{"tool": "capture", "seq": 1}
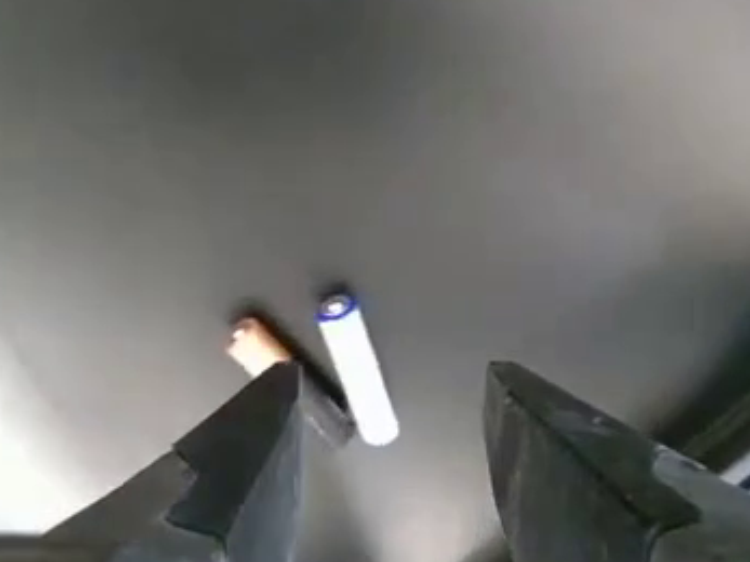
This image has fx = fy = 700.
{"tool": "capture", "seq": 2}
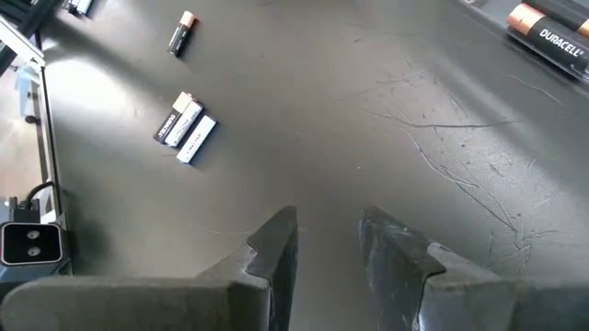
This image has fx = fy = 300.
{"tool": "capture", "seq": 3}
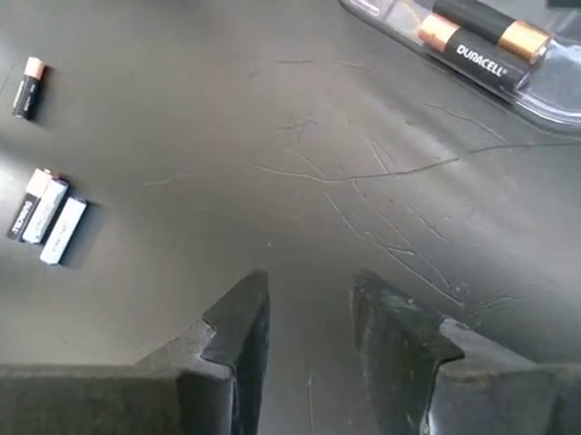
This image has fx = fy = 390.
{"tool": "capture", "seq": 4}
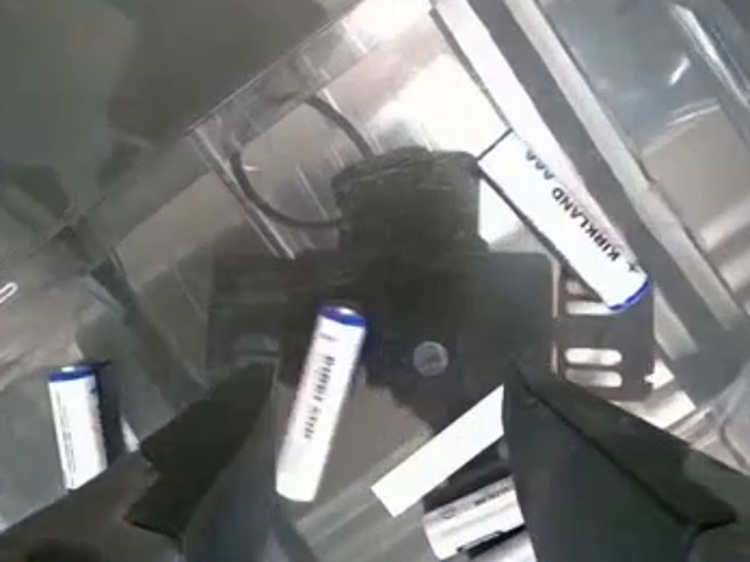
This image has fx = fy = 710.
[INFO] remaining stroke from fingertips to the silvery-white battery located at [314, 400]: 4.6 cm
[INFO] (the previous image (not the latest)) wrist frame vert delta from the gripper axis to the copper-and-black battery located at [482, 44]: up by 6.6 cm
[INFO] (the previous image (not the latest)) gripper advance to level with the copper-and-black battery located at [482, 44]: 6.2 cm
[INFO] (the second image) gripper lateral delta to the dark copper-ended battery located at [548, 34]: right by 10.8 cm
